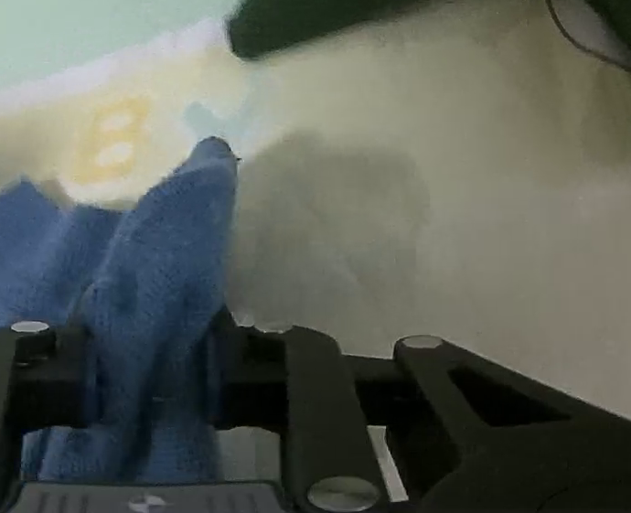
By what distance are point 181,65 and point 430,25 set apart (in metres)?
0.094

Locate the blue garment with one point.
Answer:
(154, 269)

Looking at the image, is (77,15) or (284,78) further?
(77,15)

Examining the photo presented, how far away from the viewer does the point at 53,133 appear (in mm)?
249

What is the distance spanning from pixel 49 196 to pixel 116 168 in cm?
2.8

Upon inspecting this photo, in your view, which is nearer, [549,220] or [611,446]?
[611,446]

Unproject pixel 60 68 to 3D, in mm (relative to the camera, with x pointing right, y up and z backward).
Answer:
(-108, 80, -267)

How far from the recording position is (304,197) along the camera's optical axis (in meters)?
0.192

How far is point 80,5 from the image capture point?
11.10 inches

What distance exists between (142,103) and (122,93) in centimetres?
1.3

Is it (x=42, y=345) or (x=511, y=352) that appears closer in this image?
(x=42, y=345)

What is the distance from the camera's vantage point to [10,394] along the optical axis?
77 mm

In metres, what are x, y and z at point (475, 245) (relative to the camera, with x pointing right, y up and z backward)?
(0.040, 0.002, -0.166)

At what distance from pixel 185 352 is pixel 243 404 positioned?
2.8 cm

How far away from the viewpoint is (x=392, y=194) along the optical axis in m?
0.181

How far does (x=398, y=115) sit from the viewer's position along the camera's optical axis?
7.51 inches

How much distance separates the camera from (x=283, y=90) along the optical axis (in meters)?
0.212

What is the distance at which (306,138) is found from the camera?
201mm
